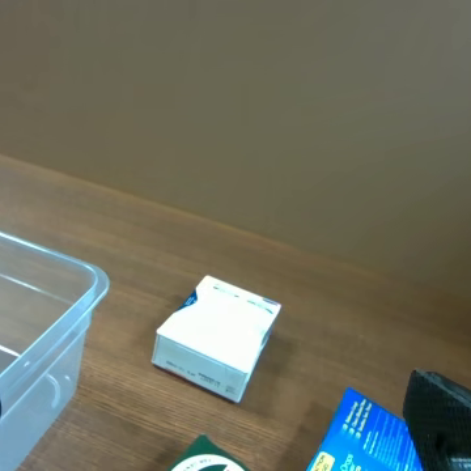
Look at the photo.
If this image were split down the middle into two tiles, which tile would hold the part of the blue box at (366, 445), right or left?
Right

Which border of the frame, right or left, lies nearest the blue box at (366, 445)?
Right

